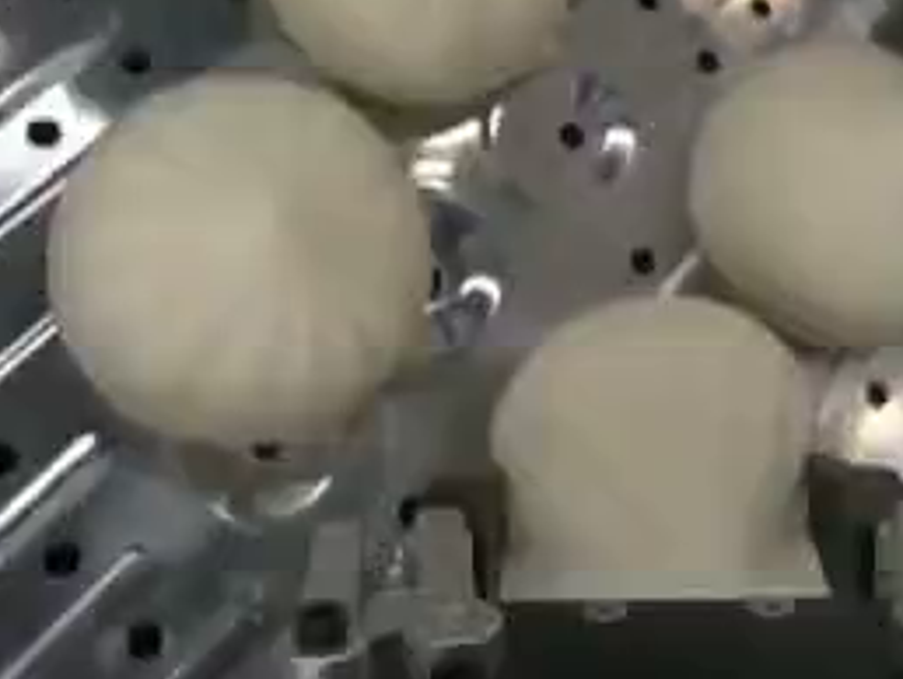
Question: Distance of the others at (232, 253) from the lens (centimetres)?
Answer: Estimated at 20.9 cm.

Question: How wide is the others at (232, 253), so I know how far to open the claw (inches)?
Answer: Roughly 2.8 in.

